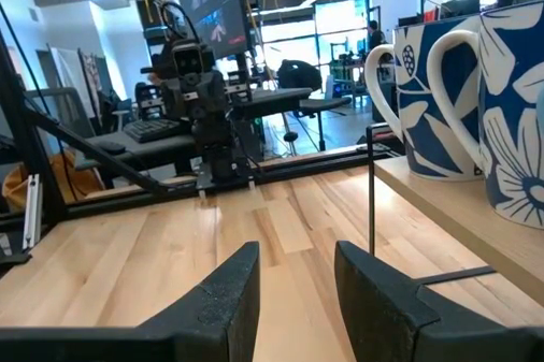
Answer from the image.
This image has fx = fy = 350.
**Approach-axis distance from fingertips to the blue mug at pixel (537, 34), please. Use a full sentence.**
The fingertips would draw level with the blue mug at pixel (537, 34) after a forward move of 6.3 cm.

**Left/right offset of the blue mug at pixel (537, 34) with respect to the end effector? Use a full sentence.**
To line the gripper up with the blue mug at pixel (537, 34), it needs to move 10.3 cm to the right.

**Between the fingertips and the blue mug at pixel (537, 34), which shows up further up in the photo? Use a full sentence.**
The blue mug at pixel (537, 34) is further up in the photo.

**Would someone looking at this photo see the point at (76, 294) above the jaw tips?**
No.

